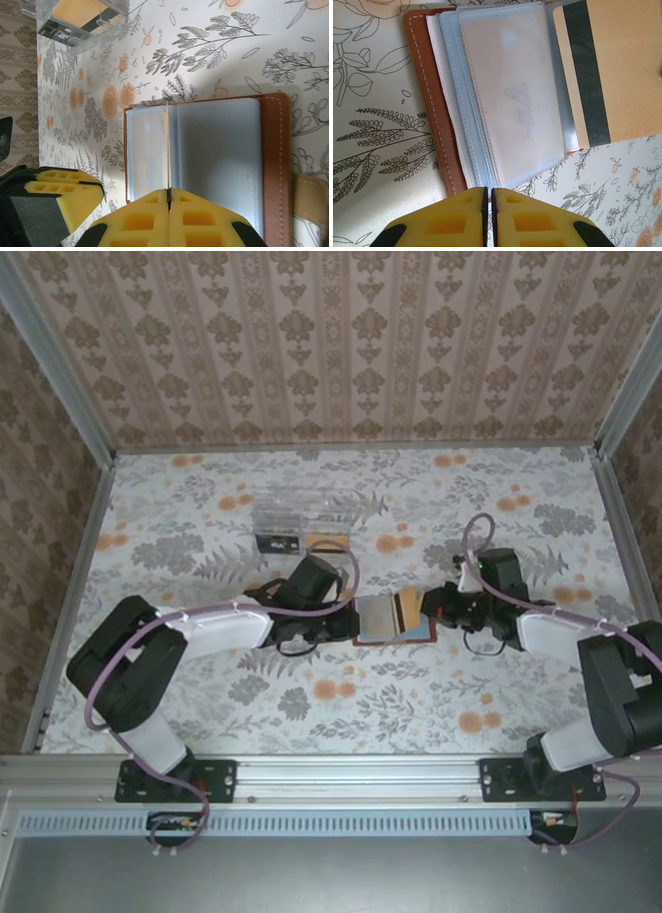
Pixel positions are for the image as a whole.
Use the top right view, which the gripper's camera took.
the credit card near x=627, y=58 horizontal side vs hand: right
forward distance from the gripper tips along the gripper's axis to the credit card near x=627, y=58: 2.4 in
